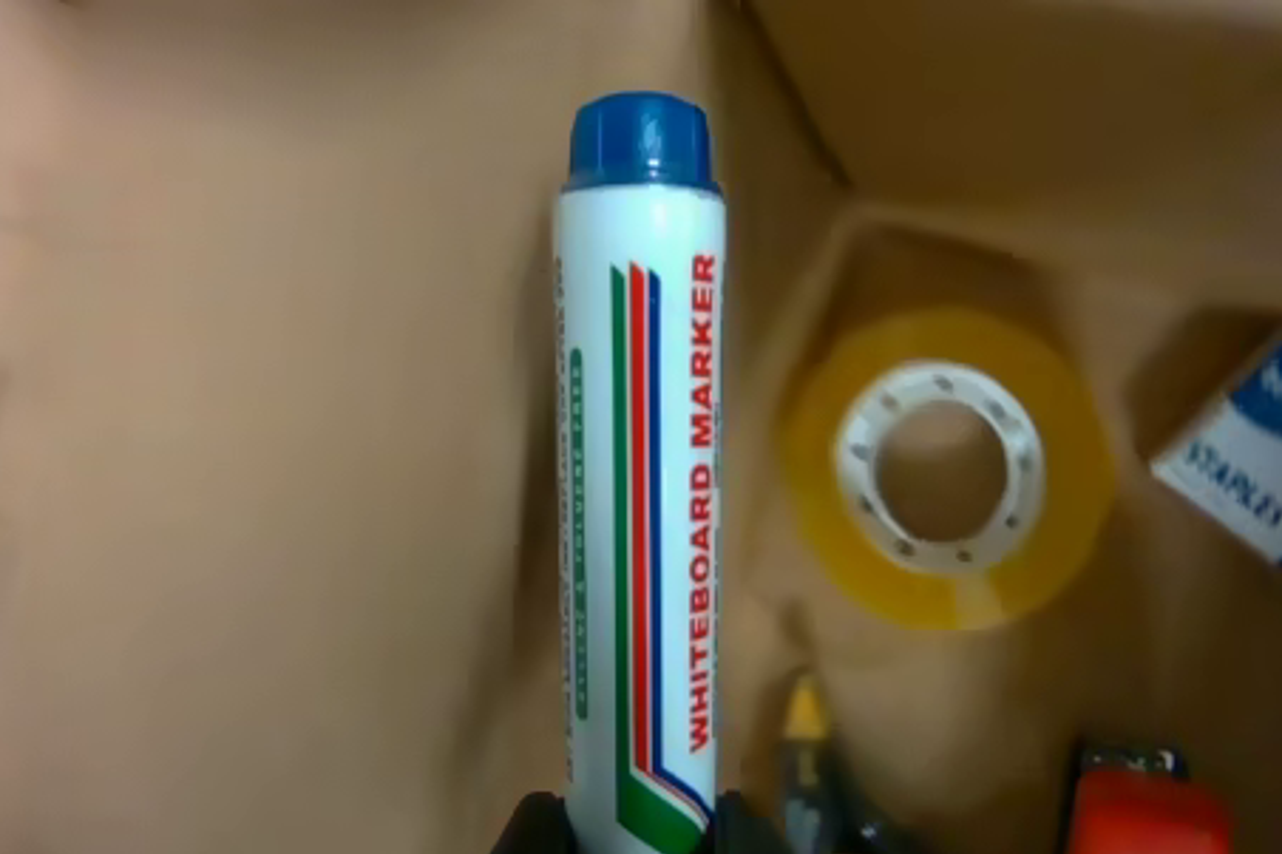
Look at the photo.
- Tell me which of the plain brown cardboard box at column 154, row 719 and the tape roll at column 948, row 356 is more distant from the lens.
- the tape roll
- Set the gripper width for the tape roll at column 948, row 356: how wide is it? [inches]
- 2 inches
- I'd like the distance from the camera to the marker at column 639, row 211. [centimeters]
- 8 centimeters
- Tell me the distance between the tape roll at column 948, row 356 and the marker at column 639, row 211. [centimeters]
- 10 centimeters
